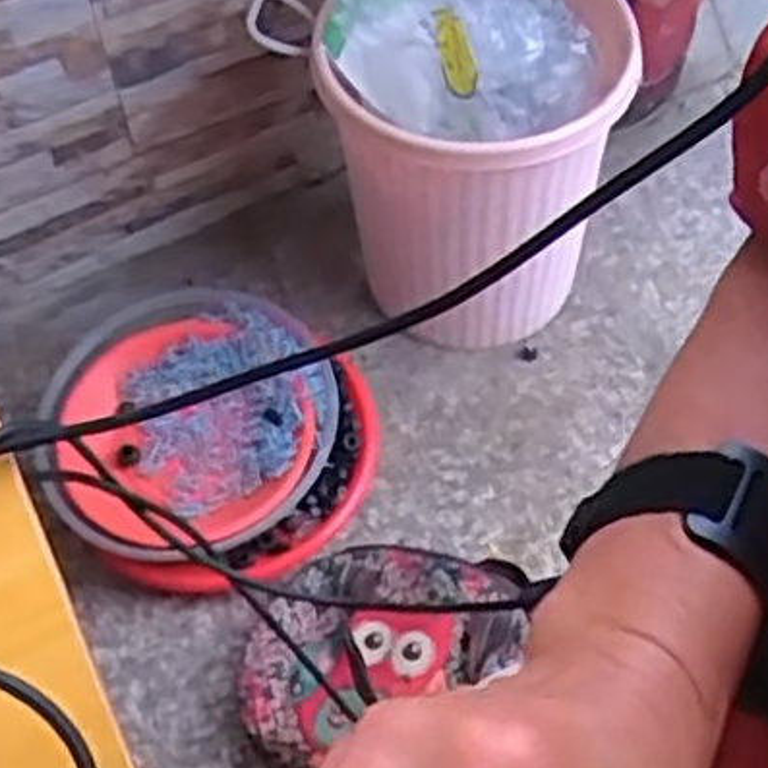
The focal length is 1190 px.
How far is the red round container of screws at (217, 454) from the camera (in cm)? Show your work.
Edges: (35, 454), (379, 454)
True size ≈ 28.3 cm
Size in pixels = 379 − 35 = 344 px
Depth = focal length × true size ÷ size in pixels = 1190 × 28.3 ÷ 344 = 97.9 cm
